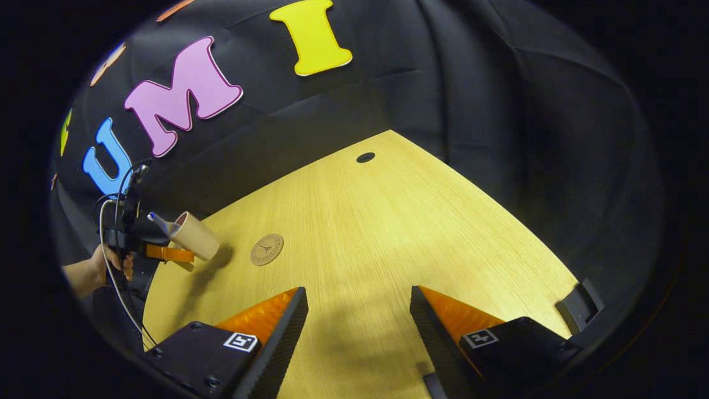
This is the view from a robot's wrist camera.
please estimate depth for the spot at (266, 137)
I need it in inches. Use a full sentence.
The spot at (266, 137) is at a depth of 21.7 inches.
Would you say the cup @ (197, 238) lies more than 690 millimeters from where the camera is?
no
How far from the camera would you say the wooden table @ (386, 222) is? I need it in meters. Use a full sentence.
The depth of the wooden table @ (386, 222) is 0.342 meters.
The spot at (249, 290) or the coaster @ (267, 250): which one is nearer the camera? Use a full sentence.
In the comparison between the spot at (249, 290) and the coaster @ (267, 250), the closer to the camera is the spot at (249, 290).
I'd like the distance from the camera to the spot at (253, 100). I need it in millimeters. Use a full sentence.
The camera is separated from the spot at (253, 100) by 455 millimeters.
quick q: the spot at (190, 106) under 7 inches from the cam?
no
